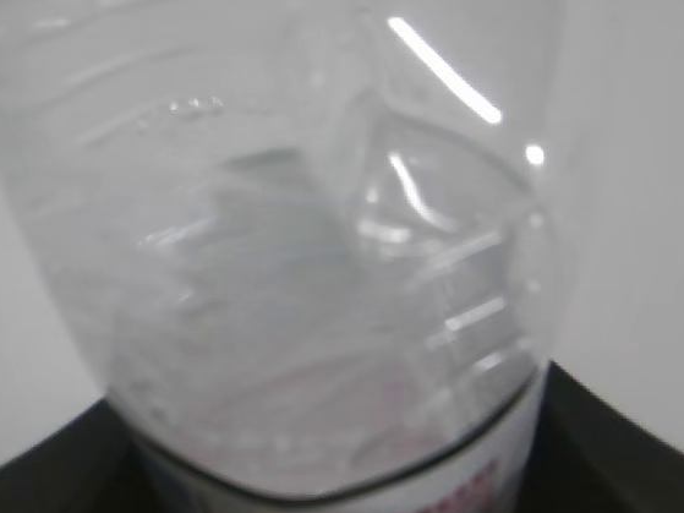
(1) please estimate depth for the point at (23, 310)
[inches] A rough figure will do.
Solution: 11 inches
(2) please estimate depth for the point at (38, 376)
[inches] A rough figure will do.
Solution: 11 inches
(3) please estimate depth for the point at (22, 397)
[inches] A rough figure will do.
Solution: 11 inches
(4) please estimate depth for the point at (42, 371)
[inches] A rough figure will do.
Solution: 11 inches
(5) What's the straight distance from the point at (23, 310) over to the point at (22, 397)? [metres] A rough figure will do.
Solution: 0.04 metres
